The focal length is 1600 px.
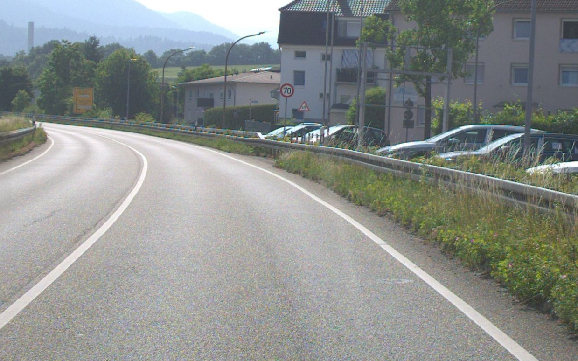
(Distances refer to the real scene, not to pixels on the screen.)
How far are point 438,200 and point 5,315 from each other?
10.9 meters

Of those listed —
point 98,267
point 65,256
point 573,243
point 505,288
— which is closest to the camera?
point 573,243

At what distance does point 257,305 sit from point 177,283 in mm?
1863

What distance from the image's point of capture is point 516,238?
49.2ft

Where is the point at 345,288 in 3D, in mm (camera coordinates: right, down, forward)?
(510, 969, 14525)

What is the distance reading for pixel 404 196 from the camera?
2532cm

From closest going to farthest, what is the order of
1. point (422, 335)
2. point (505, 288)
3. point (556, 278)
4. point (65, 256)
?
point (422, 335) < point (556, 278) < point (505, 288) < point (65, 256)

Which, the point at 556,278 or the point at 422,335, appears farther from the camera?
the point at 556,278

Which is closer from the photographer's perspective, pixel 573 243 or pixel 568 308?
pixel 568 308

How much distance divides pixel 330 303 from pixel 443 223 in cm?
705

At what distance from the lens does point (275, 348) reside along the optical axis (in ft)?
35.1

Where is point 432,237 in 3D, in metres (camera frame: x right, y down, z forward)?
(1.82, 0.72, 20.37)

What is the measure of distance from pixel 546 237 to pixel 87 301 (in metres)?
4.11

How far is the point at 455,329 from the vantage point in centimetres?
1181

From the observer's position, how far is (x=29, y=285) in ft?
47.3

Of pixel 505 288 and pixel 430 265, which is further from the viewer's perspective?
pixel 430 265

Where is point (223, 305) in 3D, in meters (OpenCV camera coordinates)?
(-0.53, 1.01, 13.02)

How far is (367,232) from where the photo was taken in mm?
21269

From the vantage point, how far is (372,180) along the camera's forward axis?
31882 mm

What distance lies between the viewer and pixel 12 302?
42.8 ft

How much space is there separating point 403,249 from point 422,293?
14.9 feet

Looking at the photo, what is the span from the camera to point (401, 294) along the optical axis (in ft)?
46.3

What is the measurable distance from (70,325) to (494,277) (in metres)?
5.32
